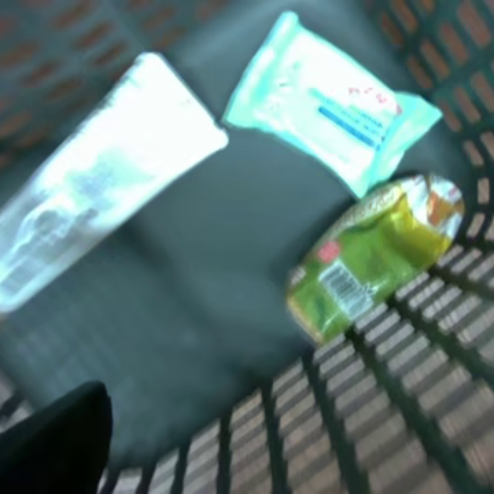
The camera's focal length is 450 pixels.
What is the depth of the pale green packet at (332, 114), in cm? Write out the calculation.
Physical size ≈ 12.3 cm
Endpoints: (252, 61), (399, 159)
Size in pixels = √((399 − 252)² + (159 − 61)²) = 177 px
Depth = focal length × physical size / size in pixels = 450 × 12.3 / 177 = 31.3 cm
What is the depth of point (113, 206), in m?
0.29
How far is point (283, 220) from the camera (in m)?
0.33
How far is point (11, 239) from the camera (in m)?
0.27
